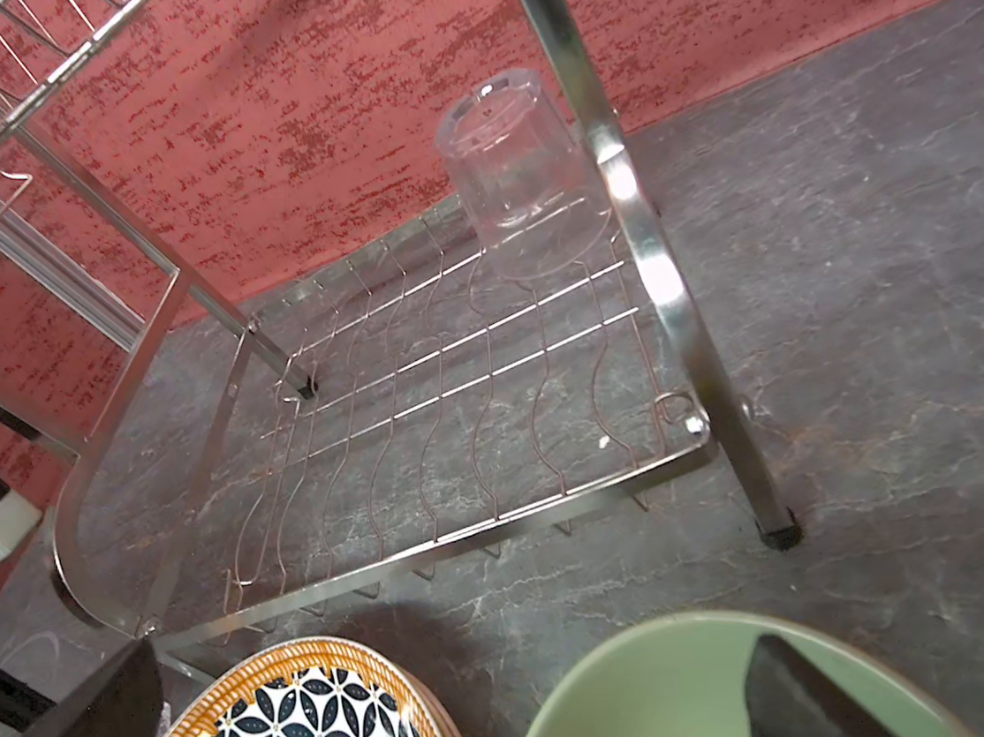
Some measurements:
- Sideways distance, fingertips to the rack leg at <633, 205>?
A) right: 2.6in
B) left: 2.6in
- A)
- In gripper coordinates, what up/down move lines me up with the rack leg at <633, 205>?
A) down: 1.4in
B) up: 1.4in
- B)
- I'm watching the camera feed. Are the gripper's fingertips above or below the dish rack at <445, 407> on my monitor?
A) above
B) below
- B)
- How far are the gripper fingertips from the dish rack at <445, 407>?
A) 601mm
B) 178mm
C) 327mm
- C)
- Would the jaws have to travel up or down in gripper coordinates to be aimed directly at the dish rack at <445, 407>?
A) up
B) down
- B)
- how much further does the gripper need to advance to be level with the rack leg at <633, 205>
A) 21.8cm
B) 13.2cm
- B)
